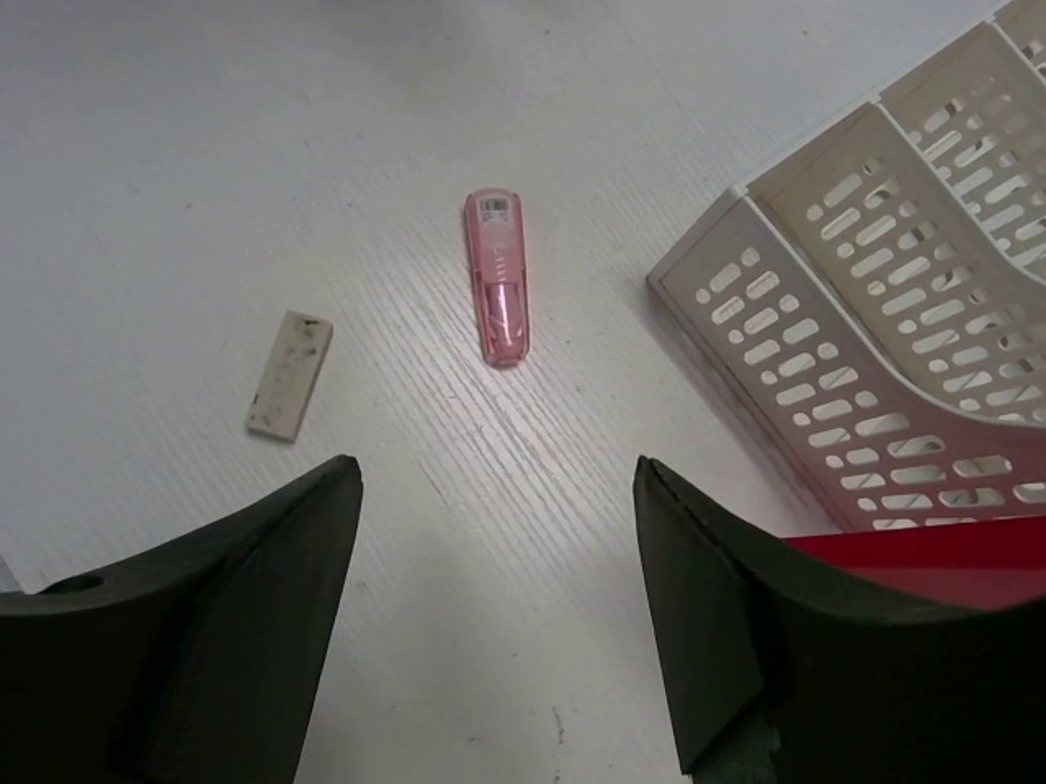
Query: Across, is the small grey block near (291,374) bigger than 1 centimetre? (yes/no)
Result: yes
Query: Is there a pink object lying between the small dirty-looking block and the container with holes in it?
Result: Yes, a pink object lies between them.
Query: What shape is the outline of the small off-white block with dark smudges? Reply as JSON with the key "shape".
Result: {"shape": "rectangle"}
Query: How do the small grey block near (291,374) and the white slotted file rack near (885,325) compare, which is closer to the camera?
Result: The small grey block is closest.
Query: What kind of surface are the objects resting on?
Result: They are resting on a pale, whitish surface with fine lines in it.
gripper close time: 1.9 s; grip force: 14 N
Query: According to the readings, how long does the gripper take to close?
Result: The gripper takes 1.9 s to close.
